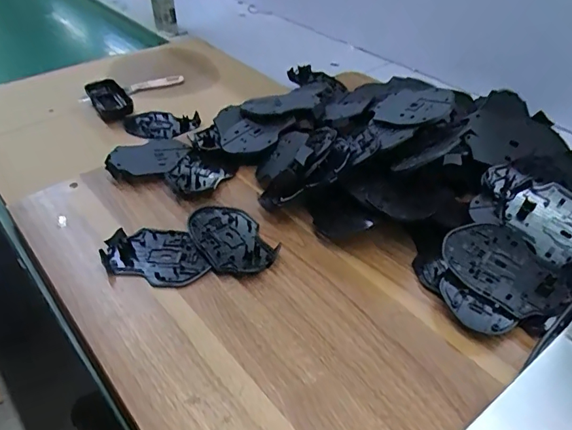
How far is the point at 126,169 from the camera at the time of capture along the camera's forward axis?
56.5 centimetres

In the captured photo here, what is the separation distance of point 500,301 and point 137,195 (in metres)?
0.416

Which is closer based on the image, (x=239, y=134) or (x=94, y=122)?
(x=239, y=134)

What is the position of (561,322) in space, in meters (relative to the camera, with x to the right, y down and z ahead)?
(0.237, 0.092, 0.390)

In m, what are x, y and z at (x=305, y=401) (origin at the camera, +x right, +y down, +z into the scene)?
(0.015, 0.149, 0.363)

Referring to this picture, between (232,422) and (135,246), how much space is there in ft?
0.707

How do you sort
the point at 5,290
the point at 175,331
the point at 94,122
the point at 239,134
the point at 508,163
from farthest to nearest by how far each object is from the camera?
the point at 5,290, the point at 94,122, the point at 239,134, the point at 508,163, the point at 175,331

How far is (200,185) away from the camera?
56.1 centimetres

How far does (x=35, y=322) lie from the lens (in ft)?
4.198

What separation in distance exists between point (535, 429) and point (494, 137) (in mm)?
354

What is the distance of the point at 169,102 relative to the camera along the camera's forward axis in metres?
0.830

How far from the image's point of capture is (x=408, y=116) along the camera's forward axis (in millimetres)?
557

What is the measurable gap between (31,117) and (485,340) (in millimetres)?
735

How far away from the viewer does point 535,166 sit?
0.536 m

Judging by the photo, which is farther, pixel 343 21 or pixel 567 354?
pixel 343 21

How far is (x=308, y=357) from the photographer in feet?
1.285

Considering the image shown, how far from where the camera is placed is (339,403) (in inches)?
14.35

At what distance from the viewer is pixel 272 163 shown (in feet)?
1.843

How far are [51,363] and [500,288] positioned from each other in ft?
4.354

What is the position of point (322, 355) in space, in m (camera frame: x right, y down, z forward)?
(0.032, 0.121, 0.392)

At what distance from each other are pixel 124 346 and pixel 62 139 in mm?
512

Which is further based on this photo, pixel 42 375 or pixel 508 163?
pixel 42 375

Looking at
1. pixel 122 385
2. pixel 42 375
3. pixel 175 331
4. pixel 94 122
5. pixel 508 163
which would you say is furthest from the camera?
pixel 42 375
